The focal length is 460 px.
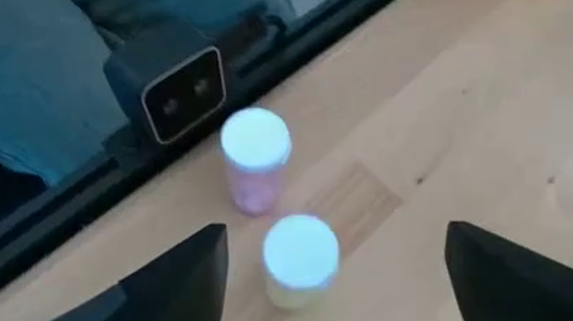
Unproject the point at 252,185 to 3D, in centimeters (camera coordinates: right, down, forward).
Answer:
(-1.4, 1.1, 19.5)

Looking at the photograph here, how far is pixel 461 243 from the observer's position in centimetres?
10.5

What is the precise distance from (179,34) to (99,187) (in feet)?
0.281

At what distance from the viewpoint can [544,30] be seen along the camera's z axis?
11.76 inches

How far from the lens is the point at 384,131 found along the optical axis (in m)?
0.257

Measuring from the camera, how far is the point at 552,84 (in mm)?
278

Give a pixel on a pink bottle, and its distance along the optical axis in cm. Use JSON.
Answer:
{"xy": [253, 159], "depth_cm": 17.6}

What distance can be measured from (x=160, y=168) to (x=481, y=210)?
0.170m

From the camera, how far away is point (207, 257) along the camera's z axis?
8.5 centimetres

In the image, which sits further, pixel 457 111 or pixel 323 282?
pixel 457 111

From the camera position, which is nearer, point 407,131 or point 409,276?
point 409,276

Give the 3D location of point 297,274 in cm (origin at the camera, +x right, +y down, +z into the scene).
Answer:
(0.4, 4.0, 15.9)

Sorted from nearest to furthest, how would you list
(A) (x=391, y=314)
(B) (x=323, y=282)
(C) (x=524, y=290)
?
(C) (x=524, y=290) → (B) (x=323, y=282) → (A) (x=391, y=314)

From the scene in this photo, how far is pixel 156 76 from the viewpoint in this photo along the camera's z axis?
7.78 inches

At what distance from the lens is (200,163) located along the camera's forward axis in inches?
9.59

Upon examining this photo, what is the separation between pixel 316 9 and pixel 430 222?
15.2cm

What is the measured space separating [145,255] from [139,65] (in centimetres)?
8.9

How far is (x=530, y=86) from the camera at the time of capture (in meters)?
0.277
